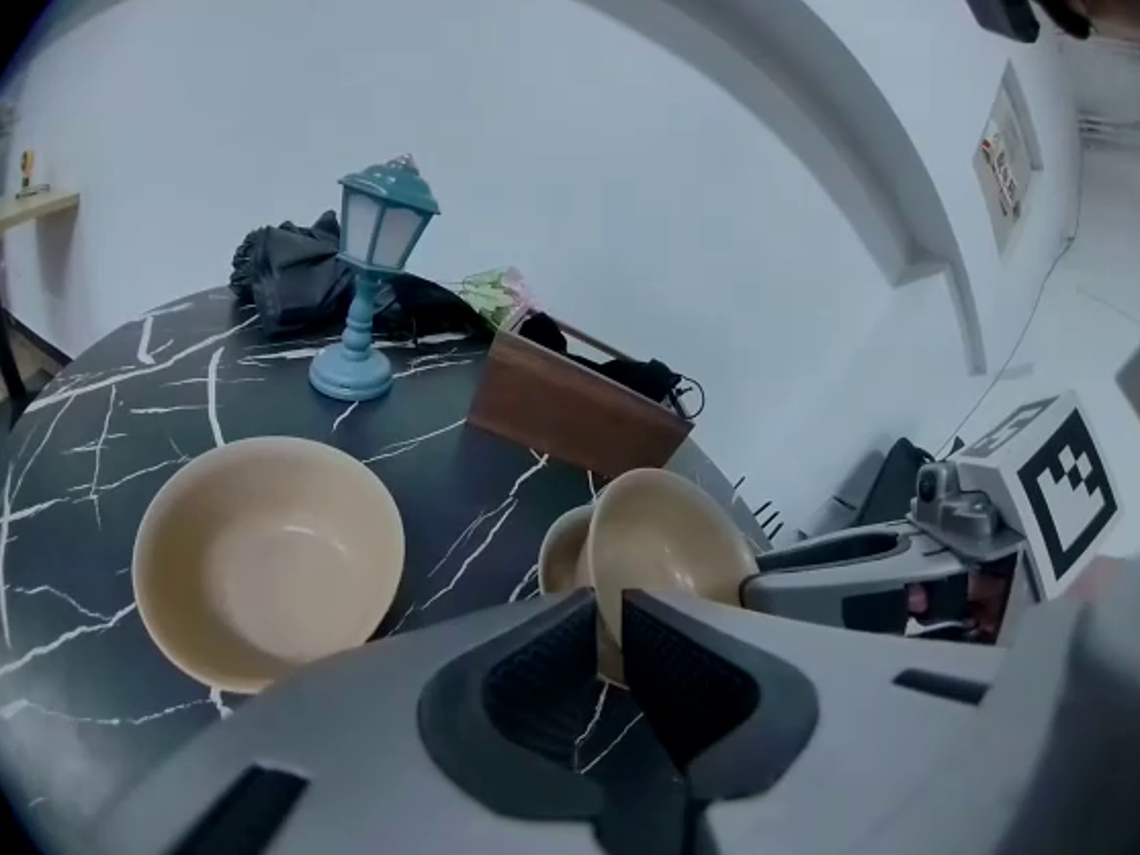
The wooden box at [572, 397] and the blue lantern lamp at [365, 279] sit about 7.6 inches from each other.
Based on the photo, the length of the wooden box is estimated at 7.6 inches.
